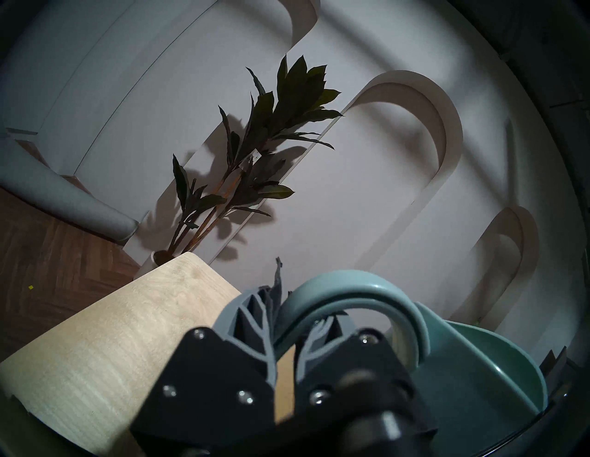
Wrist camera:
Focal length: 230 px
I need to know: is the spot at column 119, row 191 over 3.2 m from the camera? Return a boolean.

False

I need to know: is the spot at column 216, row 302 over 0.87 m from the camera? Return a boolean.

False

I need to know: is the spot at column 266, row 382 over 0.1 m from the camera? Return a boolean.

False

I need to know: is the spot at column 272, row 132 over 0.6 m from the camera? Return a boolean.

True

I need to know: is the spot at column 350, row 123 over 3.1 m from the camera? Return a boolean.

False

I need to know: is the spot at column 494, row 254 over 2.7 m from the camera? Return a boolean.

False

